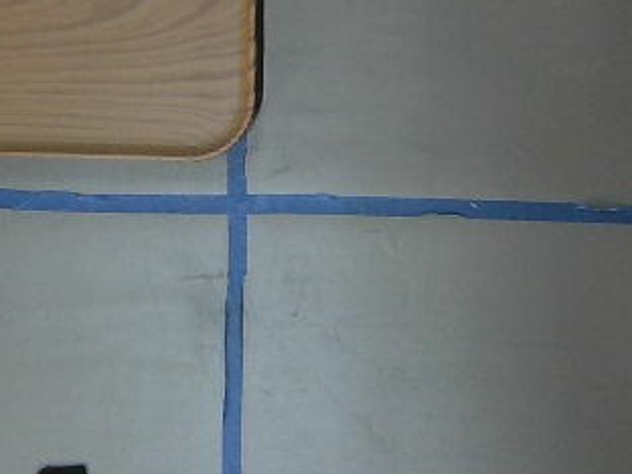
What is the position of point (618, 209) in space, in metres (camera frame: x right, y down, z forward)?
(0.155, -0.014, 0.483)

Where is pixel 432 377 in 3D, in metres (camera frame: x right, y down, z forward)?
(0.061, 0.073, 0.502)

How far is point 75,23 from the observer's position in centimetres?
48.7

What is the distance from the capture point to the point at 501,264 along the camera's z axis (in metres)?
0.49

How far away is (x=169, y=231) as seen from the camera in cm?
50.1

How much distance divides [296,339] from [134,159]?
0.13 m

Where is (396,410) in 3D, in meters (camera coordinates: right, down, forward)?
(0.042, 0.091, 0.506)

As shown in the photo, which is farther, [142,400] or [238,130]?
[142,400]

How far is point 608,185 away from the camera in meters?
0.48

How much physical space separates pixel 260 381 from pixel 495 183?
0.16 m

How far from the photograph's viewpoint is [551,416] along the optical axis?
0.50 meters

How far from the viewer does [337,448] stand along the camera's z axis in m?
0.51

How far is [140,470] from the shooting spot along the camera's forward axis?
52.1cm

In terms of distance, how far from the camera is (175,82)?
1.597 feet

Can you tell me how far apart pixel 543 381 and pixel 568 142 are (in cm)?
12.5

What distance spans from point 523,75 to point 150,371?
9.91 inches

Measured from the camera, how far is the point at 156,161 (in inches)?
19.50

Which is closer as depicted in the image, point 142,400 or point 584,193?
point 584,193

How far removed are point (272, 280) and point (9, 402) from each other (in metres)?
0.16
